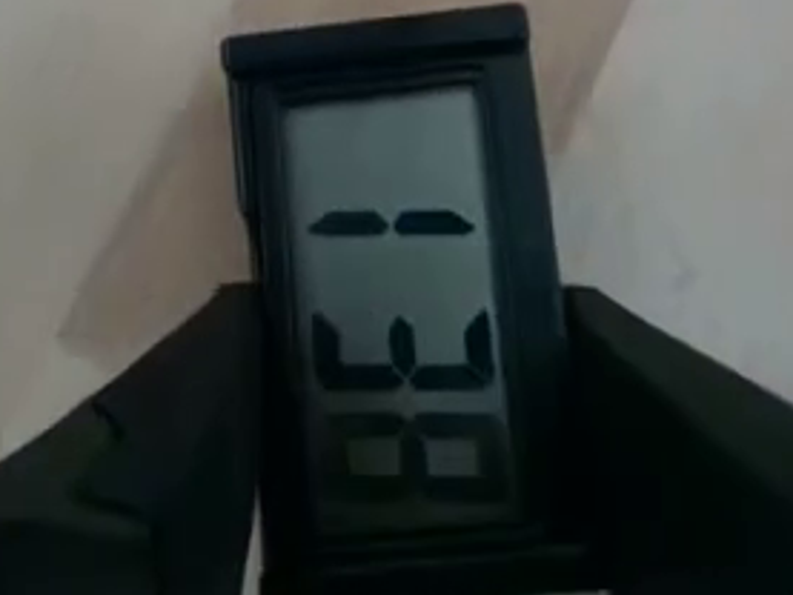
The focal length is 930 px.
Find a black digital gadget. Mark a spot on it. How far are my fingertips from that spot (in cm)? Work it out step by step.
Where the fingertips would meet: pixel (414, 327), depth ≈ 10.9 cm
Black digital gadget: pixel (390, 164), depth ≈ 9.8 cm
Forward = object depth − fingertip depth = 9.8 − 10.9 = -1.1 cm
Right of the fingertips ≈ -0.4 cm
Down from the fingertips ≈ -1.9 cm
Distance = √(forward² + right² + down²) = √((-1.1)² + (-0.4)² + (-1.9)²) = 2.2 cm
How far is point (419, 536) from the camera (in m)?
0.092
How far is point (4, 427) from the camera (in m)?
0.107
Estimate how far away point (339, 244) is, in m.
0.097
